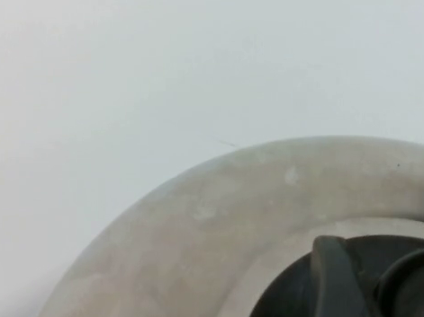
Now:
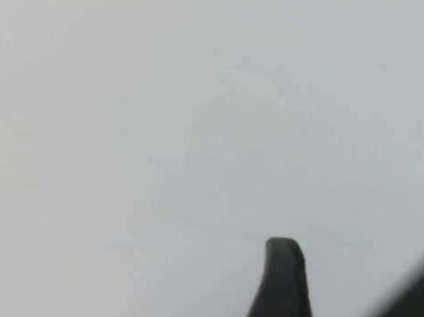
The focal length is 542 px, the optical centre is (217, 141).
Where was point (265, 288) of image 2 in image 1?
on the gripper
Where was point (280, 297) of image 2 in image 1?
on the gripper
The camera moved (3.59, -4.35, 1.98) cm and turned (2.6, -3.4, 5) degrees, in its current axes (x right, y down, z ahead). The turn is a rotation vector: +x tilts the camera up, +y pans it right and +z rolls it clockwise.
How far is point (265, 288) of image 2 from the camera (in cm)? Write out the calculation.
Match in image 1: it moves with the camera, so can't triangulate
Estimated depth ≈ 8.8 cm
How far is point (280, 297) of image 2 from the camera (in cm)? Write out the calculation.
Match in image 1: it moves with the camera, so can't triangulate
Estimated depth ≈ 8.5 cm
